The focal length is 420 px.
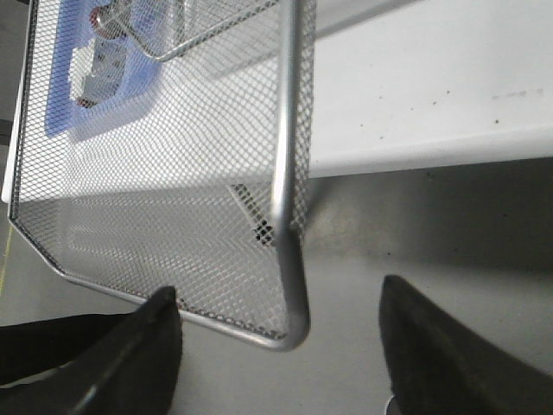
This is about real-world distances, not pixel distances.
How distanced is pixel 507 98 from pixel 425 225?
2.751 feet

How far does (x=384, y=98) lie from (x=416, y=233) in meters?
0.82

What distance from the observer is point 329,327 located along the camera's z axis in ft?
3.70

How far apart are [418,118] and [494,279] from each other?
781 mm

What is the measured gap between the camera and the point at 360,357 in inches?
41.31

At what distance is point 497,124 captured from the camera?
19.3 centimetres

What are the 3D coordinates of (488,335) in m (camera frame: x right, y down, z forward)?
(0.433, 0.277, 0.865)

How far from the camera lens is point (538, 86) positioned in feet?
0.60

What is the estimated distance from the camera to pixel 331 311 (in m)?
1.13

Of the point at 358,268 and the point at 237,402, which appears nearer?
the point at 358,268

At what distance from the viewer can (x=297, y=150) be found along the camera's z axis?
11.1cm

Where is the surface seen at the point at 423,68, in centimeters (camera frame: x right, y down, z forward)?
(7.8, -6.7, 22.2)

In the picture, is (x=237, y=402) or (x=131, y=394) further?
(x=237, y=402)

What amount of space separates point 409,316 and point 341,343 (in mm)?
1069

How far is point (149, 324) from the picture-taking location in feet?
0.30

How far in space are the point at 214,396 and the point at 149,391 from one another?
144.0cm

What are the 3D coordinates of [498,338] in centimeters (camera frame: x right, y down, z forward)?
(44.6, 27.9, 85.1)

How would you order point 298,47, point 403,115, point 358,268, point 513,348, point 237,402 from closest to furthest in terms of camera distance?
point 298,47, point 403,115, point 513,348, point 358,268, point 237,402

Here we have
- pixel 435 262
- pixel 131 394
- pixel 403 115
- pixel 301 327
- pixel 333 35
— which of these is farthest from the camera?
pixel 435 262

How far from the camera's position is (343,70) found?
0.26 m

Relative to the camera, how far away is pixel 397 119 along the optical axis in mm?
229

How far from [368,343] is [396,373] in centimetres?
100.9

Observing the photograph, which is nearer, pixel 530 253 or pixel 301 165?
pixel 301 165
